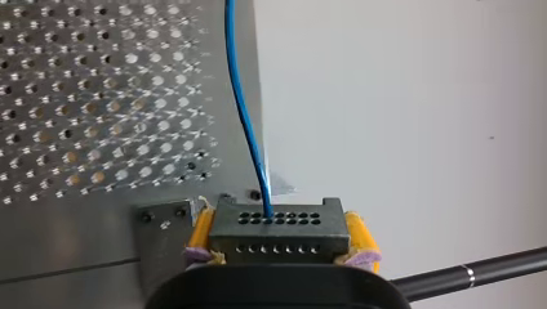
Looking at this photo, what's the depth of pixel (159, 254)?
Depth: 35.7 centimeters.
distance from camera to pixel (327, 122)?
The camera is 39.6 centimeters from pixel (327, 122).
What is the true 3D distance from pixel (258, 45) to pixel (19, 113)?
roughly 21.2 centimeters
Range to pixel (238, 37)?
It's 35.8 centimeters away.
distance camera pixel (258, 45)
That's 36.8 centimeters.
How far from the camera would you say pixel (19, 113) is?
32.2 centimeters from the camera.
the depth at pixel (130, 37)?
I'd estimate 33.6 centimeters.
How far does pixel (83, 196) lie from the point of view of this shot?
Close to 34.0 centimeters.
